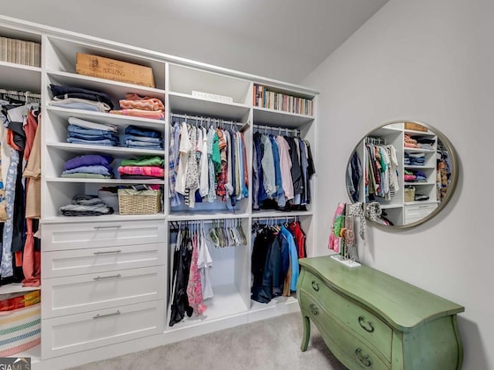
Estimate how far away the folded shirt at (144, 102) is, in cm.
152.1
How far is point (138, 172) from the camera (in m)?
1.495
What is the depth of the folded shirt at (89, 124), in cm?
142.4
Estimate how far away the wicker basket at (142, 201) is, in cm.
149.7
